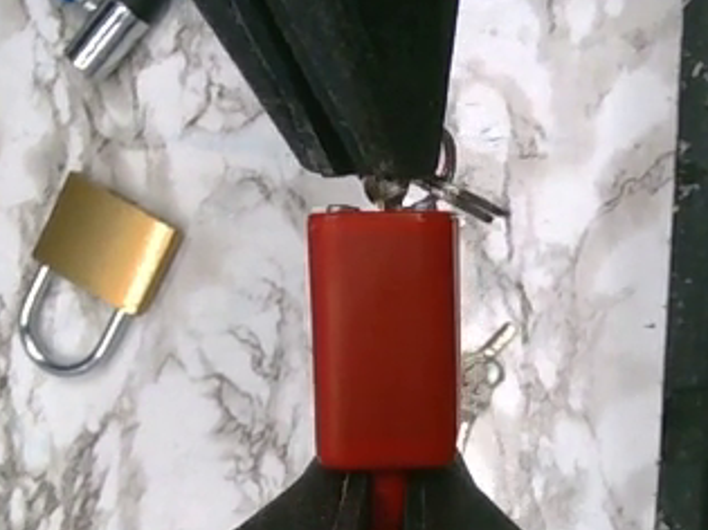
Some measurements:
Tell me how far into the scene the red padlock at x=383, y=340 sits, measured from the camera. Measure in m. 0.101 m.
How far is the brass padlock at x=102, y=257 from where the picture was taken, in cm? 46.3 cm.
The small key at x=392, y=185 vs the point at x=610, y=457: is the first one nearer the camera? Yes.
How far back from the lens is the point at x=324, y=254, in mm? 103 mm.
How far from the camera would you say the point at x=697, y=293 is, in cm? 40.7 cm.
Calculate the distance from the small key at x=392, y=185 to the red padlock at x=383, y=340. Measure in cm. 2.3 cm.
